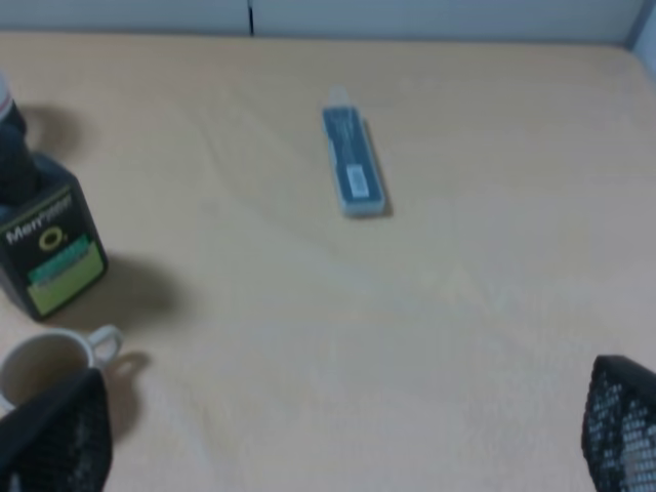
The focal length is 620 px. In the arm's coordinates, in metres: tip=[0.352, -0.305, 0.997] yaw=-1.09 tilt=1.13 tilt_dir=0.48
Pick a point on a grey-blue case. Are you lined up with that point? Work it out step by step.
Grey-blue case: at (354, 164)
Going straight down, the gripper lands: below the picture
Gap right in the picture ≈ 0.032 m
Gap up in the picture ≈ 0.335 m
Picture right, in the arm's axes = (cos(yaw), sin(yaw)) = (cos(-1.09), sin(-1.09)) = (0.462, -0.887)
Picture up, in the arm's axes = (-sin(yaw), cos(yaw)) = (0.887, 0.462)
Move = gap right × picture right + gap up × picture up = 0.032 × (0.462, -0.887) + 0.335 × (0.887, 0.462) = (0.312, 0.126) m
Goal = tip + move = (0.352, -0.305) + (0.312, 0.126) = (0.664, -0.179) m
Length of the move = √(0.312² + 0.126²) = 0.336 m
Lined up (within 0.02 m)? 0.336 ≥ 0.02, so no
